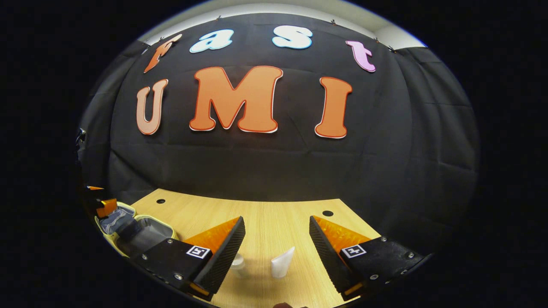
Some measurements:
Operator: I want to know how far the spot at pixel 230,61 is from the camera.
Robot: About 20.8cm.
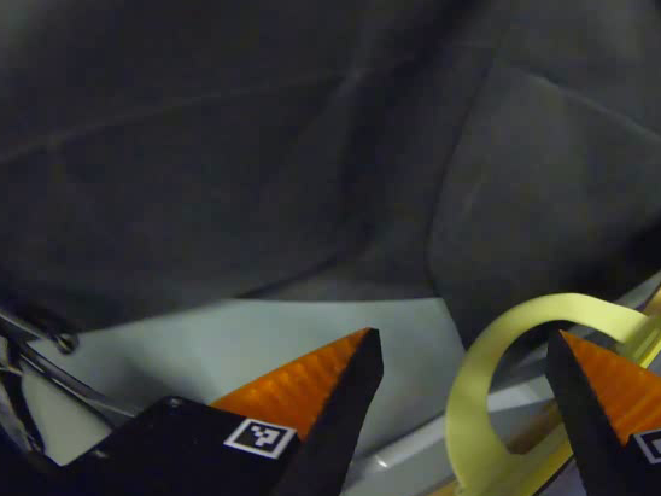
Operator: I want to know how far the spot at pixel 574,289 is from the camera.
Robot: About 64.7cm.
